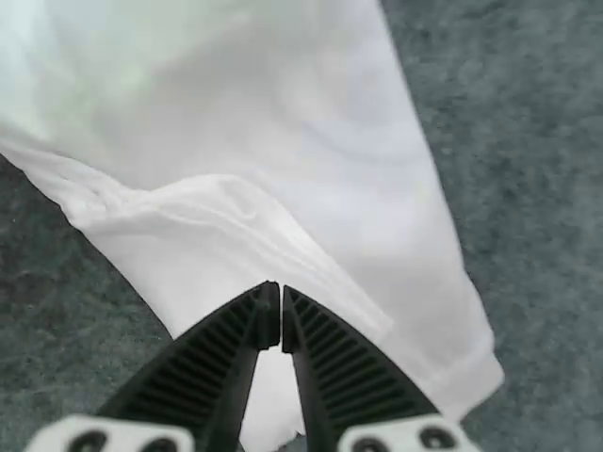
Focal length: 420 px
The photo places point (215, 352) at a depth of 3.8 inches.
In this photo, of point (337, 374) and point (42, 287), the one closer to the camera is point (337, 374).
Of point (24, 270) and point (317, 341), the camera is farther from point (24, 270).
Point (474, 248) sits 7.8 inches from the camera.
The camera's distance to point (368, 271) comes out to 7.4 inches.
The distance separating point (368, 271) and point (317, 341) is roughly 3.4 inches.
